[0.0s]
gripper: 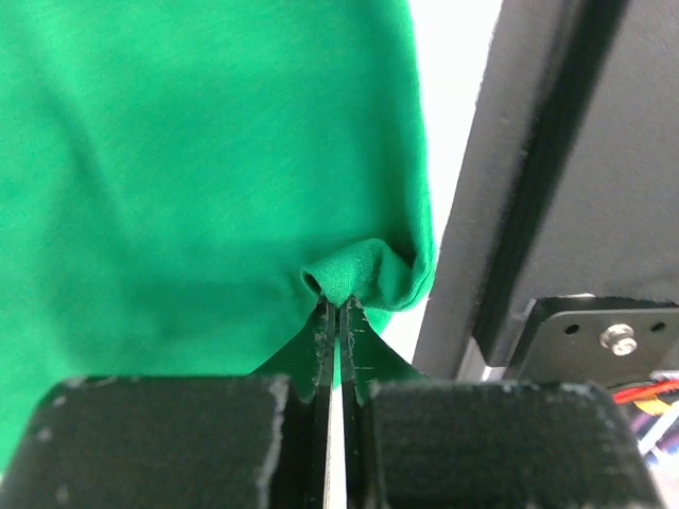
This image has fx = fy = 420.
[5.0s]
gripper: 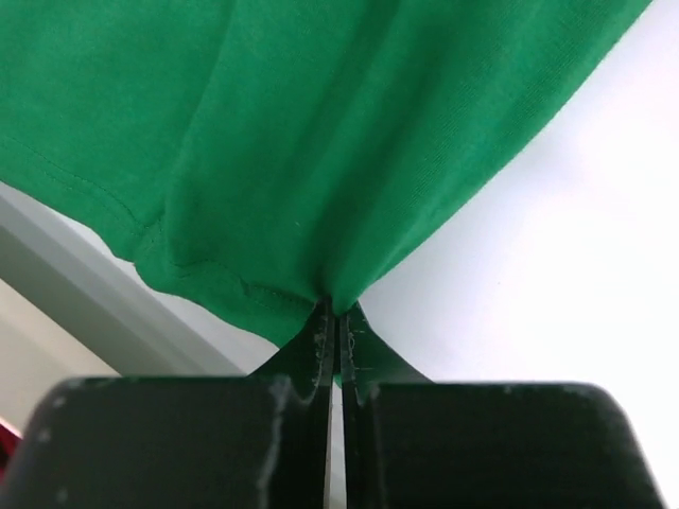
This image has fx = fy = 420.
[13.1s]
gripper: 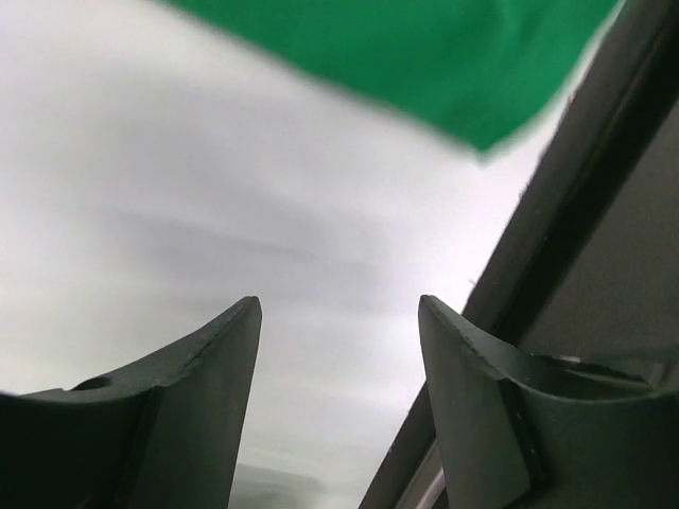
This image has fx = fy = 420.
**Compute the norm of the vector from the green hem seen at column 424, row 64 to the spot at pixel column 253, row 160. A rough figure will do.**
3 in

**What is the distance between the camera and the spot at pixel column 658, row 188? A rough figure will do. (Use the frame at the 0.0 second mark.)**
6 in

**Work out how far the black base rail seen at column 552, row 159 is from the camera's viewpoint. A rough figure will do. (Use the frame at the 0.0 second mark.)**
6 in

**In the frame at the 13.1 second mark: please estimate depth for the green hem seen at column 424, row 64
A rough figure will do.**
6 in

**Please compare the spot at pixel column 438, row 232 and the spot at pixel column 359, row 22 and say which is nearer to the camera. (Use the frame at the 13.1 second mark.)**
the spot at pixel column 359, row 22

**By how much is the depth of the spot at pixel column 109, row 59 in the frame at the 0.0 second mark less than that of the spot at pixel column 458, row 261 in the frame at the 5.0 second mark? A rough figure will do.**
1 in

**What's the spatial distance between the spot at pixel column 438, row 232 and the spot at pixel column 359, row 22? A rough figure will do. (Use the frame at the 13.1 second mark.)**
3 in

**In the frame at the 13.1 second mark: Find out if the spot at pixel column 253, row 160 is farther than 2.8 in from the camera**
yes

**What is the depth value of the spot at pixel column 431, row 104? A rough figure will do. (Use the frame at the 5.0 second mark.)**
4 in

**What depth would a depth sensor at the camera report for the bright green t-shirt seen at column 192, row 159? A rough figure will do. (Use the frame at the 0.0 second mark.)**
5 in

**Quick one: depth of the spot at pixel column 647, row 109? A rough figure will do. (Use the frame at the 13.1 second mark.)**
6 in

